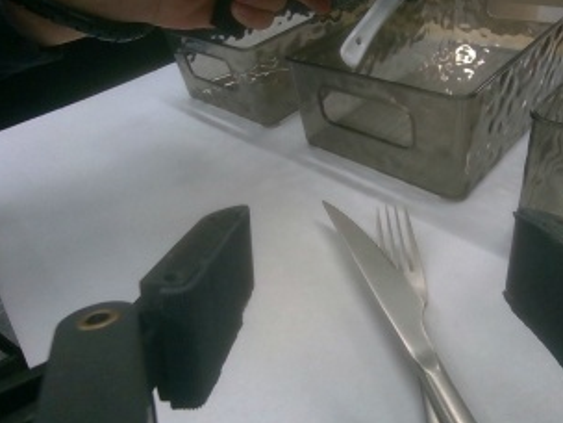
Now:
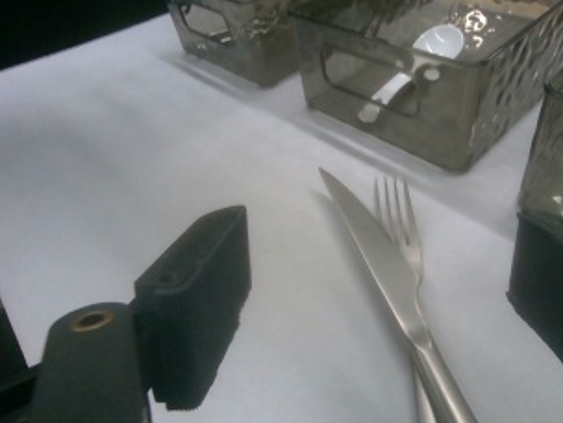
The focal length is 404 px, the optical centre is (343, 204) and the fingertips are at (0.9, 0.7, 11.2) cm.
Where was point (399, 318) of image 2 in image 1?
[405, 341]
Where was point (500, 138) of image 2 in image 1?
[496, 164]
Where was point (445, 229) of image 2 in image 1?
[447, 253]
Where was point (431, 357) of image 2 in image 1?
[439, 378]
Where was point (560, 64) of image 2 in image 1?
[547, 91]
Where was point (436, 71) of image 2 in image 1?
[428, 104]
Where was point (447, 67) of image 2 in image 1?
[439, 100]
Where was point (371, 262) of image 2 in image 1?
[376, 289]
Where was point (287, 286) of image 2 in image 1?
[295, 315]
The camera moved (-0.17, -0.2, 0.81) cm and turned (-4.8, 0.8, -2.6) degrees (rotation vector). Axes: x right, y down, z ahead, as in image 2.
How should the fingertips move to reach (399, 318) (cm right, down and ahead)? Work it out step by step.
Match in image 1: (405, 341)
Lens distortion: small, but there's too little parallax to triangulate reliably
Depth by eye ~ 18.5 cm
Right of the camera = (x - centre x) * depth / focal length = (399 - 343) * 18.5 / 404 = 2.6 cm
Down from the camera = (y - centre y) * depth / focal length = (318 - 204) * 18.5 / 404 = 5.2 cm
Offset = (right, down, depth) - fingertips = (2.6, 5.2, 18.5) - (0.9, 0.7, 11.2) = (1.7, 4.5, 7.3) cm
Between the fingers? no
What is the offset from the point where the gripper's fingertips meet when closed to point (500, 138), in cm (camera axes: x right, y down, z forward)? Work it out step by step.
Match in image 1: (496, 164)
Lens distortion: small
Without the rotation = (496, 164) rotated by (4.8, -0.8, 2.6) degrees = (494, 137)
Shift in x = 494 - 500 = -6 px, too small to triangulate
Depth by eye ~ 28.2 cm
Right of the camera = (x - centre x) * depth / focal length = (500 - 343) * 28.2 / 404 = 11.0 cm
Down from the camera = (y - centre y) * depth / focal length = (138 - 204) * 28.2 / 404 = -4.6 cm
Offset = (right, down, depth) - fingertips = (11.0, -4.6, 28.2) - (0.9, 0.7, 11.2) = (10.1, -5.3, 17.0) cm
Between the fingers? no
